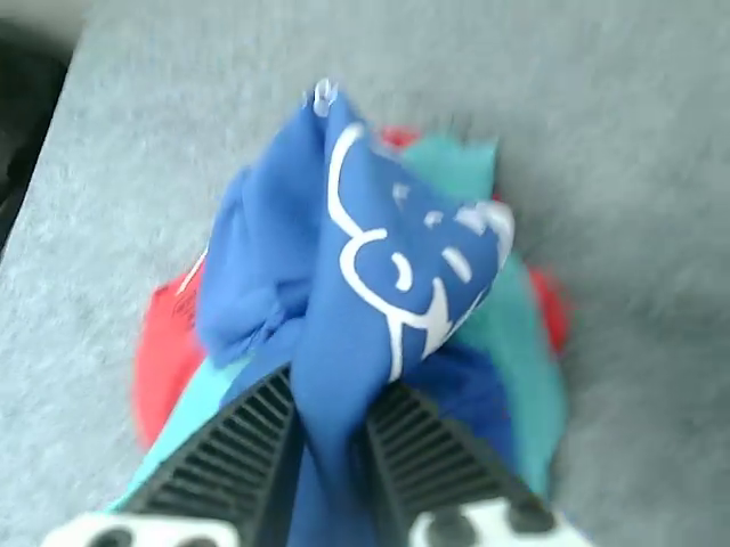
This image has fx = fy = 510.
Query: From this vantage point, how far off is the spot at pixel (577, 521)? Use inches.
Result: 9.7
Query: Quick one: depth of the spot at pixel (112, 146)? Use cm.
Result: 40.3
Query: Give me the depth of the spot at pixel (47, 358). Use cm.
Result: 36.8
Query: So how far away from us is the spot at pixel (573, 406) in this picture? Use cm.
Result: 26.0
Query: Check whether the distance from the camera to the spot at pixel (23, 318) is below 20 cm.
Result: no
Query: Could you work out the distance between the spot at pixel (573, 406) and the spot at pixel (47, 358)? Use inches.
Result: 13.7
